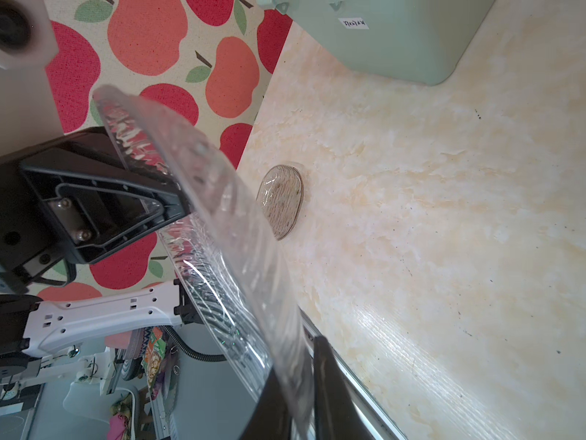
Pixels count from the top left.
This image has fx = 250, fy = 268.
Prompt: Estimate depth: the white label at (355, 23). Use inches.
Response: approx. 10.4in

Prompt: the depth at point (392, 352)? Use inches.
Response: approx. 12.1in

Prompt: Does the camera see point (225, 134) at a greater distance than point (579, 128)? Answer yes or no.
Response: yes

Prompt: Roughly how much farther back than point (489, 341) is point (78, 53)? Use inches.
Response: approx. 9.3in

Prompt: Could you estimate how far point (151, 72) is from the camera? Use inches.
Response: approx. 21.7in

